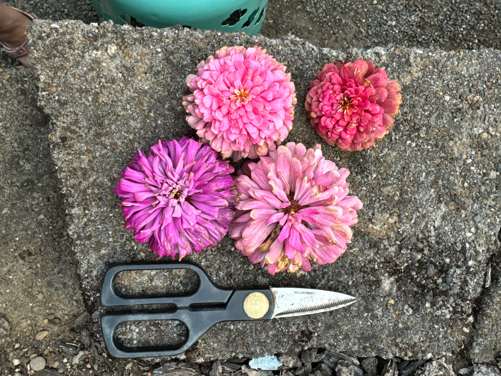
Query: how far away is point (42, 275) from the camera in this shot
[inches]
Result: 19.7in.
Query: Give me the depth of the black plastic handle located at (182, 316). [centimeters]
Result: 42.8cm.
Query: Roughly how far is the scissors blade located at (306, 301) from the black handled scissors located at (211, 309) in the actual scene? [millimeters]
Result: 78mm.
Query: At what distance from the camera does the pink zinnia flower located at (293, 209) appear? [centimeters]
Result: 37.6cm.
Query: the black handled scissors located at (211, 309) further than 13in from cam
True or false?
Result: True.
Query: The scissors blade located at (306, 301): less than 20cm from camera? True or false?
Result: False.
